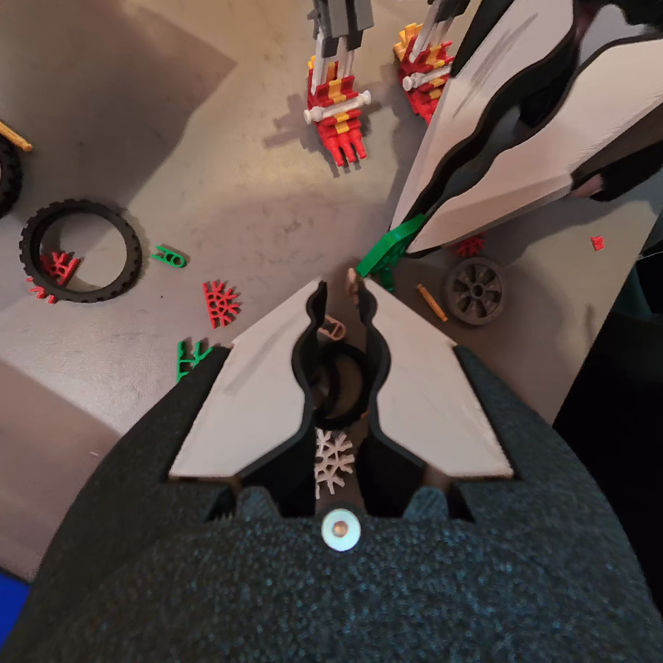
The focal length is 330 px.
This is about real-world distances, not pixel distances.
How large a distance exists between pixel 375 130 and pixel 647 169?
0.120 m

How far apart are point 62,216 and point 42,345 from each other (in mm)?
58

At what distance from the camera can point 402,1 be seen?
0.169 meters

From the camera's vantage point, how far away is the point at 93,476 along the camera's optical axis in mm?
67

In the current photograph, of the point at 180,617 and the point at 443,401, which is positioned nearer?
the point at 180,617

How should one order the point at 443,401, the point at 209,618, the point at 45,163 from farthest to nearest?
the point at 45,163
the point at 443,401
the point at 209,618

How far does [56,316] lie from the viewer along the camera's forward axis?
15.7 centimetres

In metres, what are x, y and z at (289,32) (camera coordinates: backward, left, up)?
(-0.162, 0.020, 0.152)

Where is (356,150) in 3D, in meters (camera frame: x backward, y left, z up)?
(-0.171, -0.014, 0.097)

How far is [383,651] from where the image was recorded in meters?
0.041

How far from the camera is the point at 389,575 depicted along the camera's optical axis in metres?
0.047

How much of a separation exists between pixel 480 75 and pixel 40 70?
187 mm

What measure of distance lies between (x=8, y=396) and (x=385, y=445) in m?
0.176

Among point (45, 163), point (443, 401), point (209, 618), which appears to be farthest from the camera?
point (45, 163)

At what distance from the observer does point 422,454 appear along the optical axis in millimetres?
67

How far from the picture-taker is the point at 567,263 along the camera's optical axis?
0.646 feet

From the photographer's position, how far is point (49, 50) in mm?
148

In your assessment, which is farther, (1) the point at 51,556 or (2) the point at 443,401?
(2) the point at 443,401

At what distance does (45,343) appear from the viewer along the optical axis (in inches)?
6.17

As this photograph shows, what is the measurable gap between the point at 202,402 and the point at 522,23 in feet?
0.529

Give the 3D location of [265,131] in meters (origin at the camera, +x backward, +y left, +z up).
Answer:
(-0.164, 0.032, 0.101)

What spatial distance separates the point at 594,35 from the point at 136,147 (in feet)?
0.669

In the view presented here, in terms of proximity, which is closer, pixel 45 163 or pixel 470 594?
pixel 470 594
